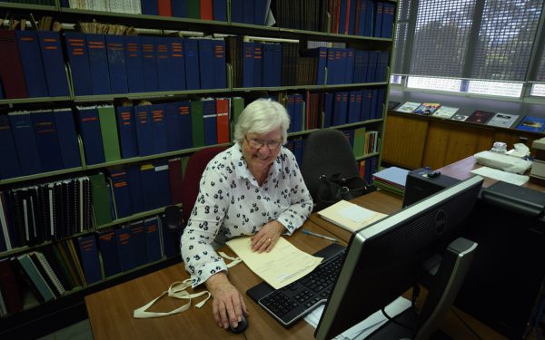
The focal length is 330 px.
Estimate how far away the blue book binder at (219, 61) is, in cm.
222.9
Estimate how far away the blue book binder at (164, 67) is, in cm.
201.6
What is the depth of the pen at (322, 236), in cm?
138.5
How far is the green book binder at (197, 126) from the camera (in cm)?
224.0
